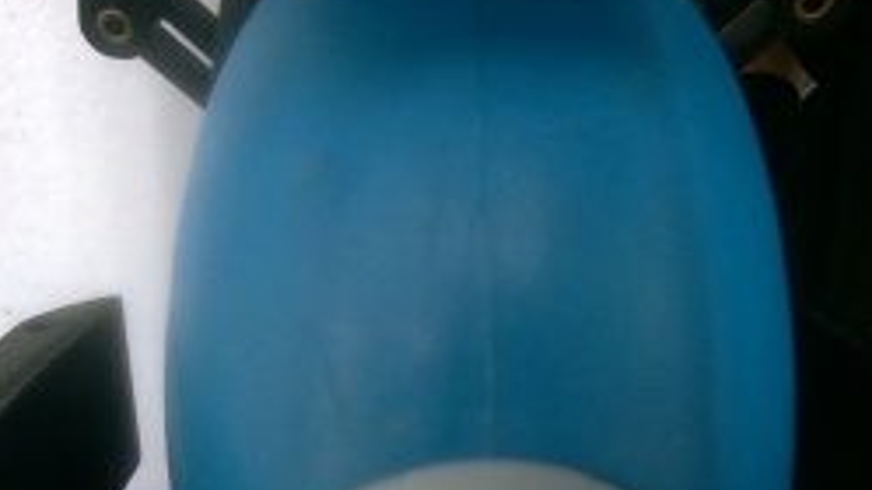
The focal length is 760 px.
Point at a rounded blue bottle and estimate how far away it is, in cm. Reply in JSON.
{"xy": [481, 260], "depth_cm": 6.7}
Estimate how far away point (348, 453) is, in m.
0.068
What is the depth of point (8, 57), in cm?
25.4
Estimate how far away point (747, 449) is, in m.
0.069
